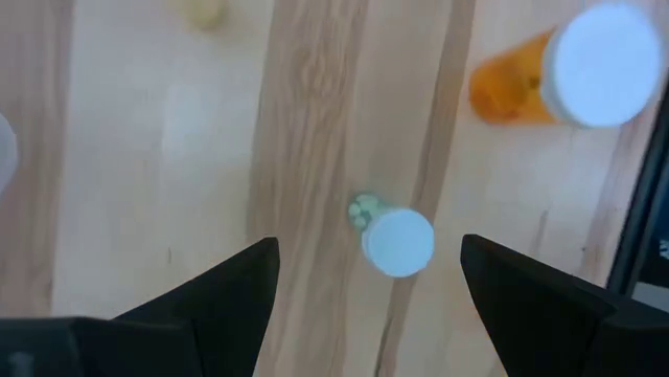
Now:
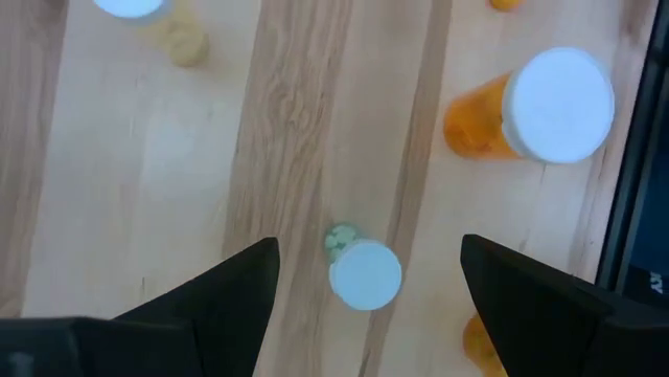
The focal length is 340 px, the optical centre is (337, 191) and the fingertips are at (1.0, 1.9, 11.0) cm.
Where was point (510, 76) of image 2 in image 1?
[552, 34]
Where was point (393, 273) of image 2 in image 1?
[426, 238]
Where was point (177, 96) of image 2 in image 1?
[195, 63]
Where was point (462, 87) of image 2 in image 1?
[490, 49]
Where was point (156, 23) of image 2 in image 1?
out of view
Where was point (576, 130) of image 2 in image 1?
[620, 92]
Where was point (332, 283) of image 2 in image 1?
[365, 248]
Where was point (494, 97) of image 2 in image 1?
[527, 59]
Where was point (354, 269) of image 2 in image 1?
[389, 235]
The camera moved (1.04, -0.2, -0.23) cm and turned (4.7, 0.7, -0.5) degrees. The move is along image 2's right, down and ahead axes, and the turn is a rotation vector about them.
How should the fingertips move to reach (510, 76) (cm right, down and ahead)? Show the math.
Match in image 1: (552, 34)
Lens distortion: small
With the camera's turn undone = (552, 34) rotated by (-4.7, -0.7, 0.5) degrees = (540, 69)
Disparity in x = 540 − 510 = 30 px
Pixels from centre = 540 − 337 = 203 px
Depth = (focal length × move right − pixels from centre × move ahead) ÷ disparity = (340 × 1.04 − 203 × (-0.23)) ÷ 30 = (353.6 − (-46.69)) ÷ 30 = 400.29 ÷ 30 = 13.3 cm
Right of the camera = (x − centre x) × depth ÷ focal length = (510 − 337) × 13.3 ÷ 340 = 6.8 cm
Down from the camera = (y − centre y) × depth ÷ focal length = (76 − 191) × 13.3 ÷ 340 = -4.5 cm
From the fingertips = (right, down, depth) − fingertips = (6.8, -4.5, 13.3) − (1.0, 1.9, 11.0) = (5.8, -6.4, 2.3) cm
Is that point where the fingertips would close? no
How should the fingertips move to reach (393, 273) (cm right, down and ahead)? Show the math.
Match in image 1: (426, 238)
Lens distortion: small
With the camera's turn undone = (426, 238) rotated by (-4.7, -0.7, 0.5) degrees = (422, 267)
Disparity in x = 422 − 393 = 29 px
Pixels from centre = 422 − 337 = 85 px
Depth = (focal length × move right − pixels from centre × move ahead) ÷ disparity = (340 × 1.04 − 85 × (-0.23)) ÷ 29 = (353.6 − (-19.55)) ÷ 29 = 373.15 ÷ 29 = 12.9 cm
Right of the camera = (x − centre x) × depth ÷ focal length = (393 − 337) × 12.9 ÷ 340 = 2.1 cm
Down from the camera = (y − centre y) × depth ÷ focal length = (273 − 191) × 12.9 ÷ 340 = 3.1 cm
From the fingertips = (right, down, depth) − fingertips = (2.1, 3.1, 12.9) − (1.0, 1.9, 11.0) = (1.1, 1.2, 1.9) cm
Is that point where the fingertips would close? no
